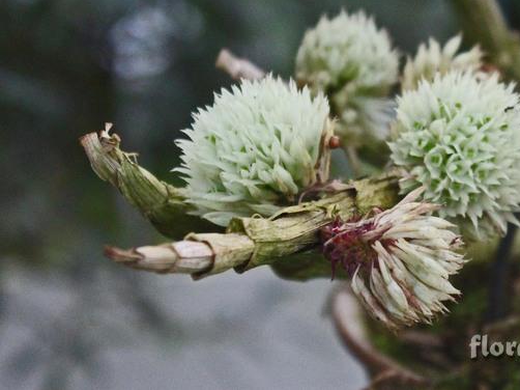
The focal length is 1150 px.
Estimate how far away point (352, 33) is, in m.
0.289
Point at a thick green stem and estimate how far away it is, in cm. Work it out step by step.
Location: (142, 187)
Edge pixels: (83, 136), (219, 230)
Apparent size = √((219 − 83)² + (230 − 136)²) = 165 px
Real size ≈ 3.4 cm
Depth = focal length × real size / apparent size = 1150 × 3.4 / 165 = 23.7 cm
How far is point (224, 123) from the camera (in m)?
0.234
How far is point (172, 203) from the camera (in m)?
0.241
